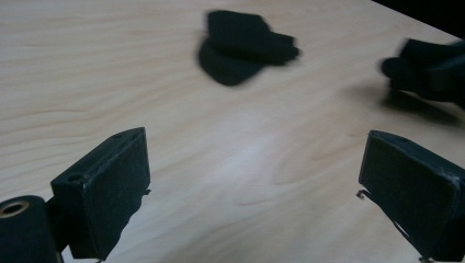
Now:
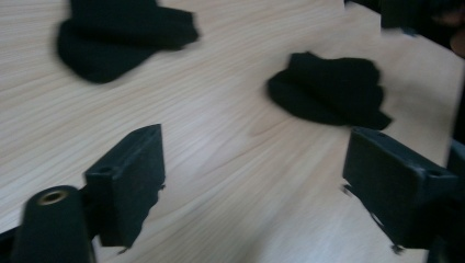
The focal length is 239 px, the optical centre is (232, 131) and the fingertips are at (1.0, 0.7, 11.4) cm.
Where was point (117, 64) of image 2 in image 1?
[241, 72]
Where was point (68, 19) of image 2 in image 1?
[207, 39]
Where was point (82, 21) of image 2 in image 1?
[216, 40]
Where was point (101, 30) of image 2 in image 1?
[230, 47]
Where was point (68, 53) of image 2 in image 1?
[208, 63]
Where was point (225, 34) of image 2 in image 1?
[318, 55]
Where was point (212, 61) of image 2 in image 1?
[310, 76]
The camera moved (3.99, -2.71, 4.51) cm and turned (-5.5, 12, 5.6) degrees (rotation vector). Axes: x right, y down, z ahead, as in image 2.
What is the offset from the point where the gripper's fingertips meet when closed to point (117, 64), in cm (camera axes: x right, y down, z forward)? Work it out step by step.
Same point in image 1: (241, 72)
Lens distortion: small
With the camera's turn undone = (241, 72) rotated by (5.5, -12, -5.6) degrees = (183, 48)
Disparity in x = 183 - 117 = 66 px
Pixels from centre = 183 - 232 = -49 px
Depth = (focal length * move right - pixels from centre * move ahead) / disparity = (239 * 3.99 - (-49) * 4.51) / 66 = (953.61 - (-220.99)) / 66 = 1174.6 / 66 = 17.8 cm
Right of the camera = (x - centre x) * depth / focal length = (117 - 232) * 17.8 / 239 = -8.6 cm
Down from the camera = (y - centre y) * depth / focal length = (64 - 131) * 17.8 / 239 = -5.0 cm
From the fingertips = (right, down, depth) - fingertips = (-8.6, -5.0, 17.8) - (1.0, 0.7, 11.4) = (-9.6, -5.7, 6.4) cm
Between the fingers? no
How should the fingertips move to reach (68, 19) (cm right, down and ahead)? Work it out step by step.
Same point in image 1: (207, 39)
Lens distortion: small
With the camera's turn undone = (207, 39) rotated by (5.5, -12, -5.6) degrees = (141, 12)
Disparity in x = 141 - 68 = 73 px
Pixels from centre = 141 - 232 = -91 px
Depth = (focal length * move right - pixels from centre * move ahead) / disparity = (239 * 3.99 - (-91) * 4.51) / 73 = (953.61 - (-410.41)) / 73 = 1364.02 / 73 = 18.7 cm
Right of the camera ≈ -13.0 cm
Down from the camera ≈ -8.9 cm
From the fingertips = (right, down, depth) - fingertips = (-13.0, -8.9, 18.7) - (1.0, 0.7, 11.4) = (-14.0, -9.6, 7.3) cm
Between the fingers? no
